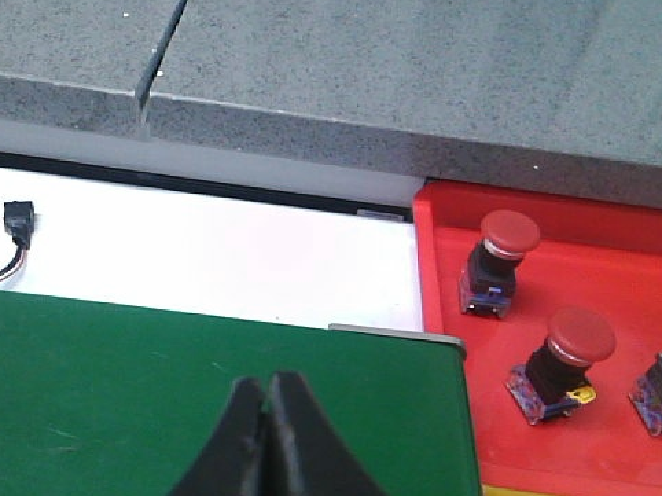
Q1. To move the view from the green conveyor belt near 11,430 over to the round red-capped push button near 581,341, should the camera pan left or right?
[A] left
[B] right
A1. B

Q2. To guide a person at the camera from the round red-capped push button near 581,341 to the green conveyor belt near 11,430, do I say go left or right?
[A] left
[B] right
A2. A

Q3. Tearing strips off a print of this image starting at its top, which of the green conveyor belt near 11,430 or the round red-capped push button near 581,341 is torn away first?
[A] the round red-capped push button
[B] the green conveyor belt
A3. A

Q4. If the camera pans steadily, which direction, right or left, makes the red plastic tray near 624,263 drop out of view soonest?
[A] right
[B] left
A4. B

